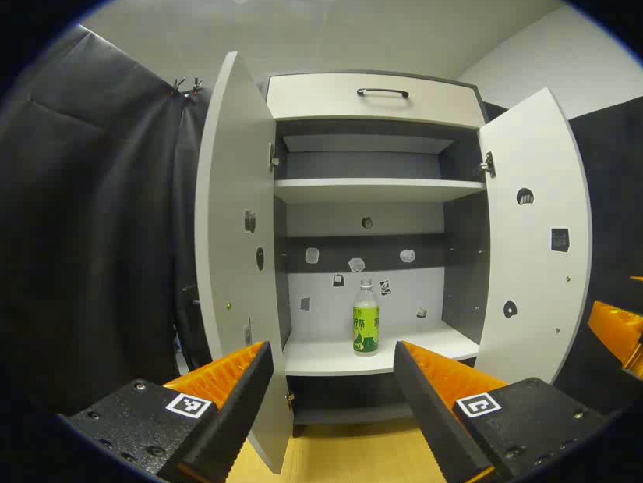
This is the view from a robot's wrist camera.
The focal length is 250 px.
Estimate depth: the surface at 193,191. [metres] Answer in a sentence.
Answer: The depth of the surface at 193,191 is 0.762 m.
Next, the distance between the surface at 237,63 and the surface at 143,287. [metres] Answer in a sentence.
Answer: The Euclidean distance from the surface at 237,63 to the surface at 143,287 measures 0.707 m.
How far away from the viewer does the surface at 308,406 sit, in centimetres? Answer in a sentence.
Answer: From where the picture was taken, the surface at 308,406 is about 54.1 cm away.
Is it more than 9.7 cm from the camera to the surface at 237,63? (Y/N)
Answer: Y
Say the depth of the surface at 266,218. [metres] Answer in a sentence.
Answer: The camera is separated from the surface at 266,218 by 0.413 m.
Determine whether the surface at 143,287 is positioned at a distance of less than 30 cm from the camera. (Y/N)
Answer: N
